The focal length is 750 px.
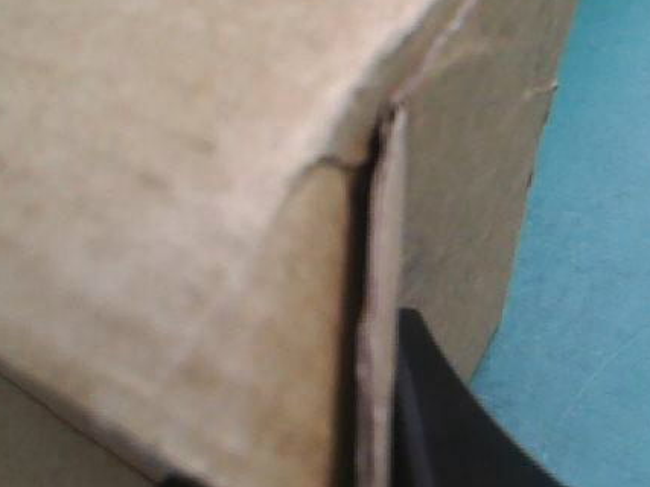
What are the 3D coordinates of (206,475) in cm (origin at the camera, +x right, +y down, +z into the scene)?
(-1.1, 2.1, 7.3)

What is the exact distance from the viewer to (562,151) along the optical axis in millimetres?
281

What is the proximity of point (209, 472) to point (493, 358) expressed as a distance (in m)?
0.187

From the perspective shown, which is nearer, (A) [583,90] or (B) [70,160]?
(B) [70,160]

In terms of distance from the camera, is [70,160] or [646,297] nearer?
[70,160]

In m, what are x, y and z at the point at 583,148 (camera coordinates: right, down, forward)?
(0.098, -0.036, 0.281)

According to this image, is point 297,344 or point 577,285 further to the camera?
point 577,285

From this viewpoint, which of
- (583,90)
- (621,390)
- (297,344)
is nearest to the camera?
(297,344)

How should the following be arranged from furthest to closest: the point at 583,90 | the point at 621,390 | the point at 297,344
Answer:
the point at 583,90, the point at 621,390, the point at 297,344

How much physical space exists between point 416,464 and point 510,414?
171 mm

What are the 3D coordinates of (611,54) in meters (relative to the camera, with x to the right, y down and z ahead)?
(0.117, -0.078, 0.300)

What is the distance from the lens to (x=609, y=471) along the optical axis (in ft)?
0.754

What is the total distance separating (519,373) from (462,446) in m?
0.171

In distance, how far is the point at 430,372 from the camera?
0.098 m

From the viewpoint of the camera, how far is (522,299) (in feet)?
0.839

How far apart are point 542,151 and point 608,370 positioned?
3.34 inches

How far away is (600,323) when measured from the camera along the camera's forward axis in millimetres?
250

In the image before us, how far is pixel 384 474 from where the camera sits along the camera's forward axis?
8.9 centimetres

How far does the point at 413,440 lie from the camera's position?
0.273 feet

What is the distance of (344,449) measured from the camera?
87mm

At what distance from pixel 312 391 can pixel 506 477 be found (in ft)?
0.070

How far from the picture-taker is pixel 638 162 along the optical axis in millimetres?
277
